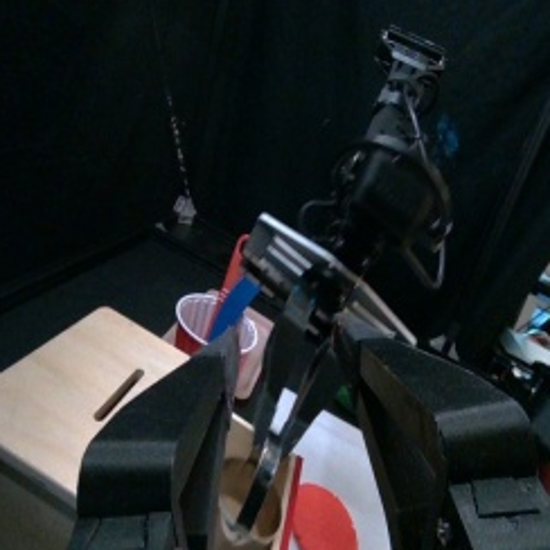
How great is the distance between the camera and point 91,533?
0.225 ft

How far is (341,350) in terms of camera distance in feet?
0.450

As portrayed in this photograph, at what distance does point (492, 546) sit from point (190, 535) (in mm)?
74

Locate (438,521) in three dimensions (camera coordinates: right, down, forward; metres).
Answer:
(0.035, 0.039, 0.073)

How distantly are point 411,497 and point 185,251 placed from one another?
29.26 inches

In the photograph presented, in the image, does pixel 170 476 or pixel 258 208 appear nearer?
pixel 170 476

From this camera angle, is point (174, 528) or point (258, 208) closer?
point (174, 528)

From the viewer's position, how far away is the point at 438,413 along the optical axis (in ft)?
0.241

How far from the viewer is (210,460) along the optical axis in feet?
0.360

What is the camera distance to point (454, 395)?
0.258 feet

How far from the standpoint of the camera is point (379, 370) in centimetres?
9.9

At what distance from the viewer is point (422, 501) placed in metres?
0.099

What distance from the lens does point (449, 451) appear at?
70 millimetres

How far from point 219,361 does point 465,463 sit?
0.228 feet

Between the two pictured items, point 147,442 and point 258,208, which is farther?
point 258,208

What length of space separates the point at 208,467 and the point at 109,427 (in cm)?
3.8

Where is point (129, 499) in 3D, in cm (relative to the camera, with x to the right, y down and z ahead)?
(-2.9, 3.3, 6.9)

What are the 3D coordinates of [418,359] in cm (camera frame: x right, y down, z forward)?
(4.0, 1.8, 9.7)

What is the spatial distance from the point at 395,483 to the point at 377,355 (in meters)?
0.029

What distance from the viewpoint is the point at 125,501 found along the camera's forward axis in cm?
6.9
